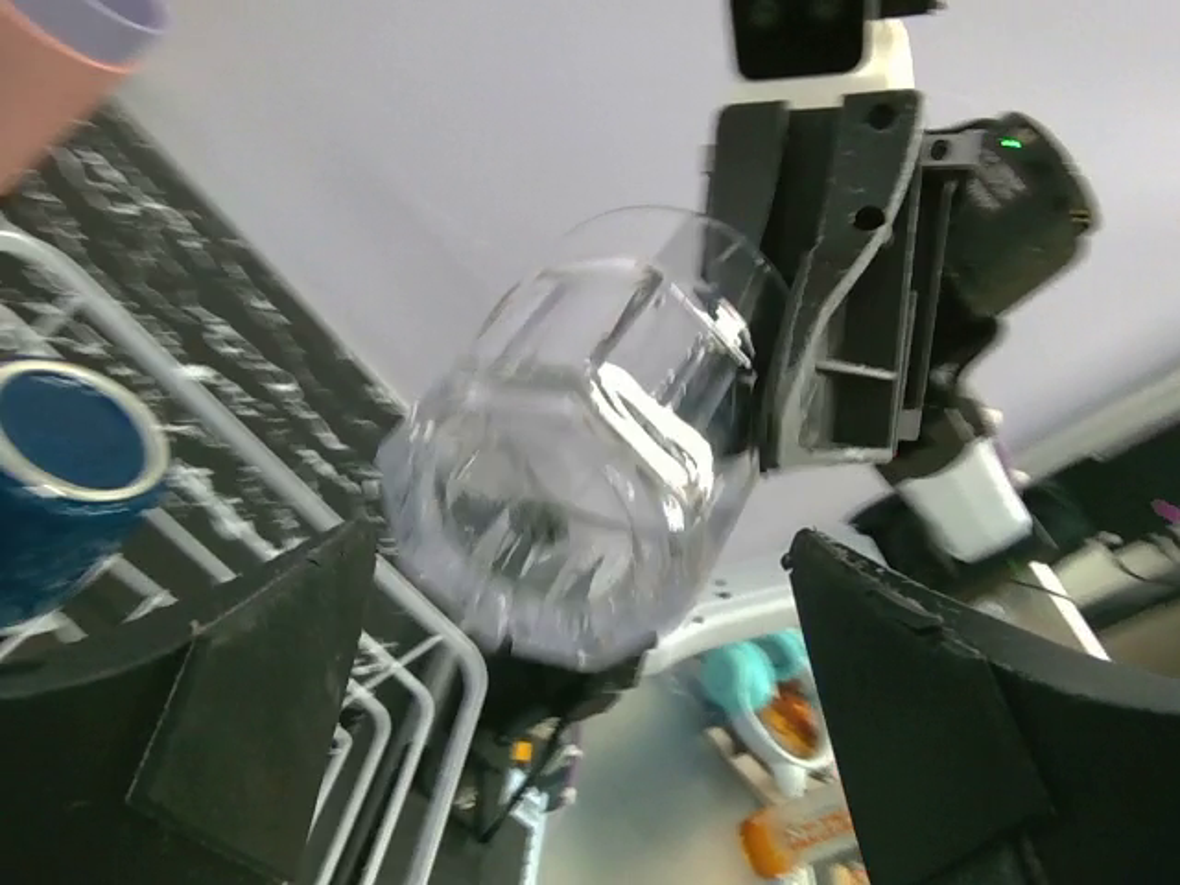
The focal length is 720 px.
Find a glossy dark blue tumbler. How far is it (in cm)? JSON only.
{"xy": [83, 447], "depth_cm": 28.9}
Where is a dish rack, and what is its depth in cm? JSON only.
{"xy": [371, 742], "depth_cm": 45.1}
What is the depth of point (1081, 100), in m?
0.610
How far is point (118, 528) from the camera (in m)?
0.289
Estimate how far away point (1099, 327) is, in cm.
69.2
